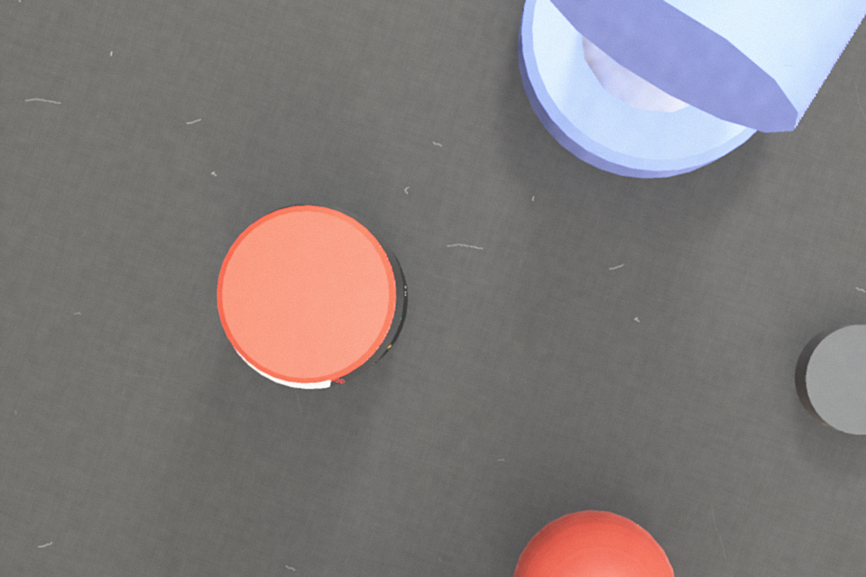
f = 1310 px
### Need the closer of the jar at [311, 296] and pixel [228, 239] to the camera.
The jar at [311, 296].

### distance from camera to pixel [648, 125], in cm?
51.5 cm.

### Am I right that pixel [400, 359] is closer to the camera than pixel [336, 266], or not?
No.

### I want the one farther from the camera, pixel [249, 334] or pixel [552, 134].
Pixel [552, 134].

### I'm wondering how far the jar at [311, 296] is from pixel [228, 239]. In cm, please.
11.2 cm.

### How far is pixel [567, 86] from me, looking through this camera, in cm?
51.6 cm.

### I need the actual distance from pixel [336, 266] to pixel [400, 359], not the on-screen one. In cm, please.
10.7 cm.

